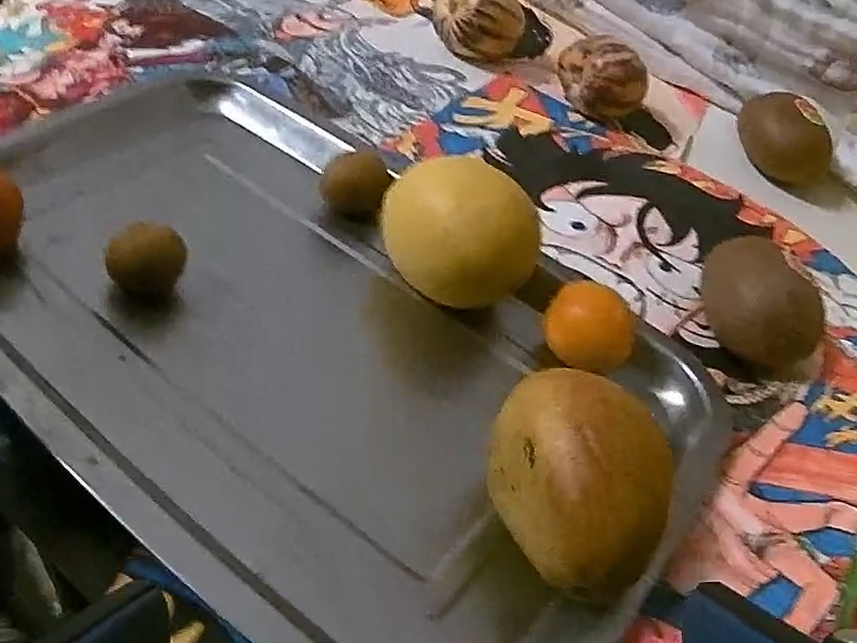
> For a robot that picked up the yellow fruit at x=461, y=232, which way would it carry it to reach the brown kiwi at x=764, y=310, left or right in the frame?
right
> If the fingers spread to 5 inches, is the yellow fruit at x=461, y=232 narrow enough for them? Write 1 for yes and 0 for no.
1
